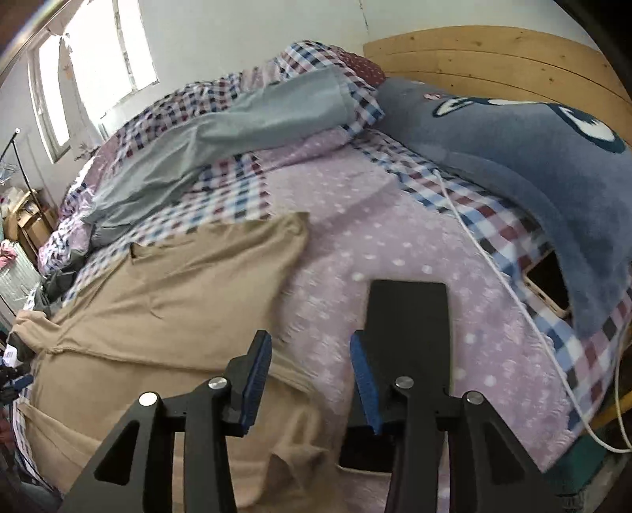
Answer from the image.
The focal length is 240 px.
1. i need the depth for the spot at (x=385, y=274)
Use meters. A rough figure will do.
Maybe 0.23 m.
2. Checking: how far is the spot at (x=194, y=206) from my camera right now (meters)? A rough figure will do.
About 0.50 m from the camera.
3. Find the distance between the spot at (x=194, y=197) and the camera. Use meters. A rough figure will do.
Estimated at 0.56 m.
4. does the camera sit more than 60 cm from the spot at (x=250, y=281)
No
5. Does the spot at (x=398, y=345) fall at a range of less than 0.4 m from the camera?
Yes
